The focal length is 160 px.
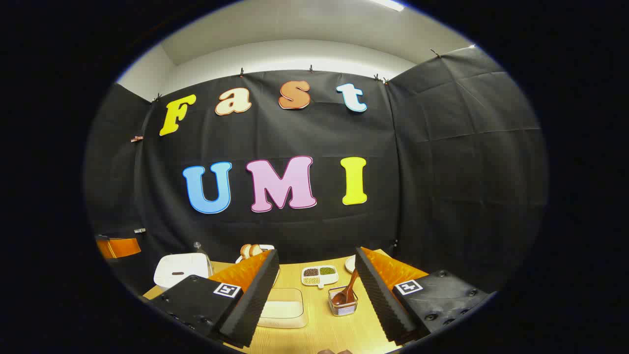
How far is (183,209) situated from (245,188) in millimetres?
448

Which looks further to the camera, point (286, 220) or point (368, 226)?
point (368, 226)

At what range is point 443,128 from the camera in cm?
66.5

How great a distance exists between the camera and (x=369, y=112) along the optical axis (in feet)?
3.22

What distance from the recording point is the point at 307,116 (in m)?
0.86

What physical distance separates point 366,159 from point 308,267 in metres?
0.77

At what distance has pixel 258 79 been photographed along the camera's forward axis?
77.9 centimetres

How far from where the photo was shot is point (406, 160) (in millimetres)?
960

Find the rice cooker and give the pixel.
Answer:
[181, 269]

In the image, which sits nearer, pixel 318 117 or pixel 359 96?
pixel 318 117

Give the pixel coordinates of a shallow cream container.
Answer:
[282, 307]

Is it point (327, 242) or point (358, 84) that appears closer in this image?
point (327, 242)

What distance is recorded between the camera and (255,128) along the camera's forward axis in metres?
0.78

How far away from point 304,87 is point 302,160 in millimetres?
559

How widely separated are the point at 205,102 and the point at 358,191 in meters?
1.15

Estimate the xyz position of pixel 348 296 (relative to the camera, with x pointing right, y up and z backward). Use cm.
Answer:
(9.4, -37.8, -33.1)

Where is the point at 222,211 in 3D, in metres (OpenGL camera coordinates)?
(-0.499, -0.183, -0.732)

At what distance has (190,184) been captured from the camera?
682 mm

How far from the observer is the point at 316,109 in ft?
2.89

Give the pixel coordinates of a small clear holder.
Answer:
(343, 302)
